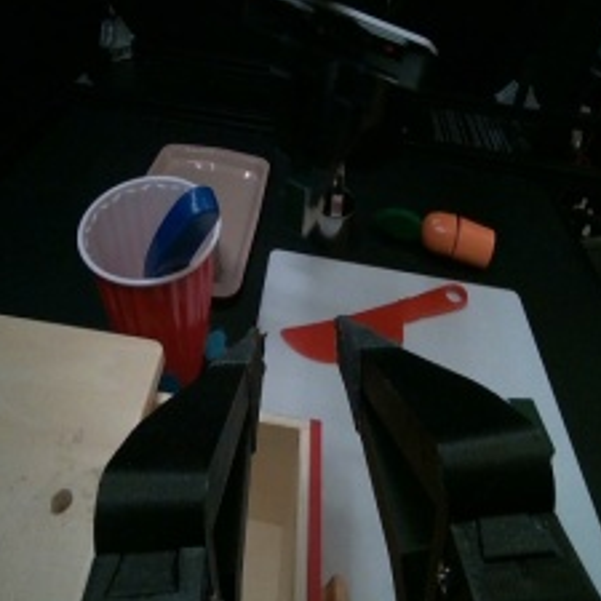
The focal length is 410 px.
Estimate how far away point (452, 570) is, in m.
0.070
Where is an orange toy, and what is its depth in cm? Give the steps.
Position in the image: (458, 236)
Edges: (424, 224), (493, 252)
Span in pixels = √((493 − 424)² + (252 − 224)²) = 74 px
Actual span ≈ 6.9 cm
Depth = focal length × actual span / span in pixels = 410 × 6.9 / 74 = 38.2 cm
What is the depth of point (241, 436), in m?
0.112
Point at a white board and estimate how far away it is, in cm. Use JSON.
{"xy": [444, 351], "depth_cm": 35.4}
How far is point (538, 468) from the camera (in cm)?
7.1
